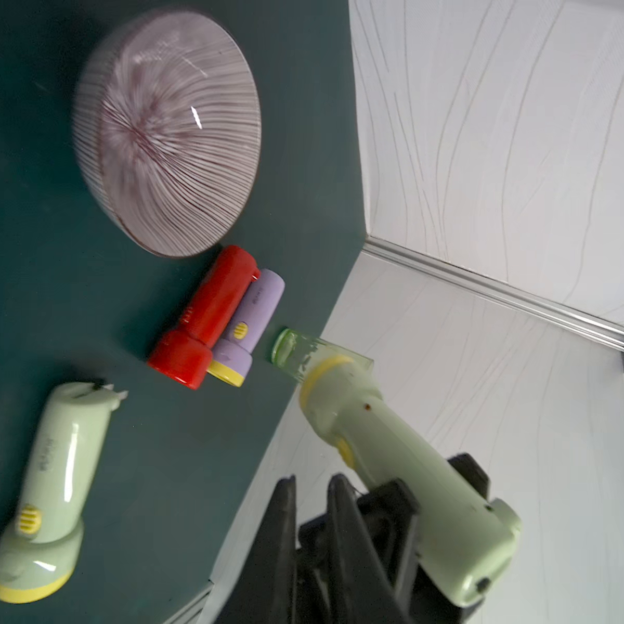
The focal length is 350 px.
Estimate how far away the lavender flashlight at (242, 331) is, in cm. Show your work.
Actual size ~ 12.0 cm
Edge pixels: (222, 380), (269, 270)
Size in the image = sqrt((269 - 222)**2 + (380 - 270)**2) = 120 px
Distance from the camera = focal length * actual size / size in the image = 350 * 12.0 / 120 = 35.0 cm
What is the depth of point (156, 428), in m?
0.33
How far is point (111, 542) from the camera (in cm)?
33.2
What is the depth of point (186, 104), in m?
0.20
